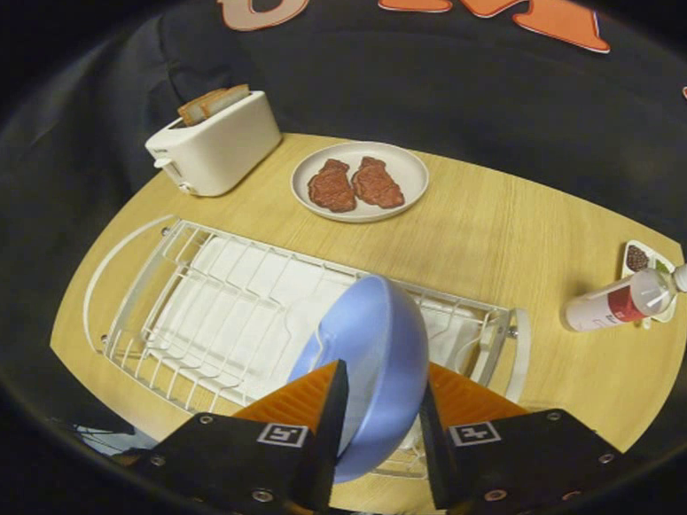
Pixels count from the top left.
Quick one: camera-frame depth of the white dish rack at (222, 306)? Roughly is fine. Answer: About 34 centimetres.
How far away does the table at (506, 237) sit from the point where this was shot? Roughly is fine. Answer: About 33 centimetres.
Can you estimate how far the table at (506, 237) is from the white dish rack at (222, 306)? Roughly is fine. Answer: About 38 centimetres.
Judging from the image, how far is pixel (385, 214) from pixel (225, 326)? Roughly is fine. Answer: About 25 centimetres.
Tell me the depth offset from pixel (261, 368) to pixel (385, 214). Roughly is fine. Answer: About 5 centimetres.
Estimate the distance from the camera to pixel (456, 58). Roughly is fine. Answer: About 32 centimetres.
